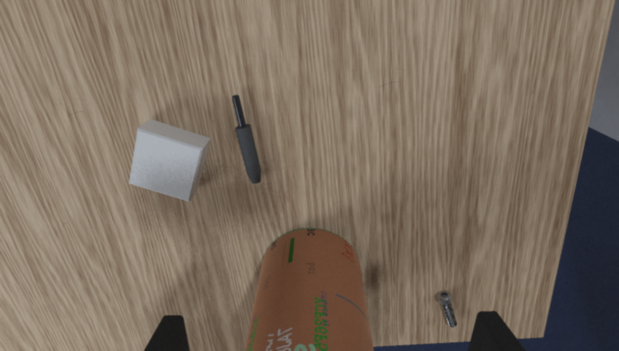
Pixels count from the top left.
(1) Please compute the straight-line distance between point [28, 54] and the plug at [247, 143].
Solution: approx. 12.6cm
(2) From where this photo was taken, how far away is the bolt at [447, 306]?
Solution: approx. 26.8cm
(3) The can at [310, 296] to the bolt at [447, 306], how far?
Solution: approx. 12.6cm
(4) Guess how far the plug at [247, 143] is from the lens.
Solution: approx. 21.8cm
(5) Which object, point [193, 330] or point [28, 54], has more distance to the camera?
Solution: point [193, 330]
